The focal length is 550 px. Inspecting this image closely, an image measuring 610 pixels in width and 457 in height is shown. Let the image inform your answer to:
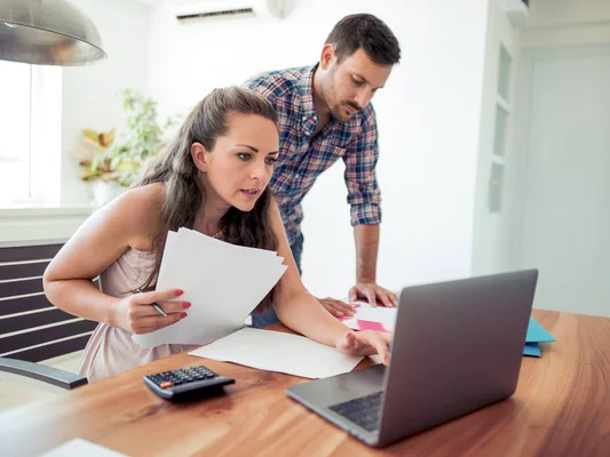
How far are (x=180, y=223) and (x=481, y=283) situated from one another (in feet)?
2.16

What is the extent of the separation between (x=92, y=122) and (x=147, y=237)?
227 centimetres

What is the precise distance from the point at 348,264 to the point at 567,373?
1992mm

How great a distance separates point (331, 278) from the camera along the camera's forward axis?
299 cm

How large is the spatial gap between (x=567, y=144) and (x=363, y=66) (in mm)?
2475

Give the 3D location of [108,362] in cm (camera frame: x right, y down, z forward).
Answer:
(-41, 28, 114)

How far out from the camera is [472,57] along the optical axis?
2.60 meters

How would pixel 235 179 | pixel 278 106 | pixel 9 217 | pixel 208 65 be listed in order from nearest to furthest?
pixel 235 179
pixel 278 106
pixel 9 217
pixel 208 65

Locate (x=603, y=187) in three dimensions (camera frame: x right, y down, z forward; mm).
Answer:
(1857, -253, 3364)

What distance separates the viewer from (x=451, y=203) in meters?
2.69

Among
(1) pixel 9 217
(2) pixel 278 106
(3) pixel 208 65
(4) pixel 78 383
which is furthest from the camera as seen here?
(3) pixel 208 65

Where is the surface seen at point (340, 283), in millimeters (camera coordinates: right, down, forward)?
(193, 302, 2975)

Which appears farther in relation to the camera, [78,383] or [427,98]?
[427,98]

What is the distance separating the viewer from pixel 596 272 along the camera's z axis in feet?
11.2

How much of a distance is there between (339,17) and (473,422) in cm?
257

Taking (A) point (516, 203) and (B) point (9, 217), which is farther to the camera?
(A) point (516, 203)

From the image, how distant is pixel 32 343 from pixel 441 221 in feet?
6.52

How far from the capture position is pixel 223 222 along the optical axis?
128cm

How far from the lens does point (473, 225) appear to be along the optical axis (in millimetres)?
2652

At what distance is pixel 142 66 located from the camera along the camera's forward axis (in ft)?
11.3

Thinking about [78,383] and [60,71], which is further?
[60,71]

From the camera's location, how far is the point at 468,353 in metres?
0.70

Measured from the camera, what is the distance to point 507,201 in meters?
3.58
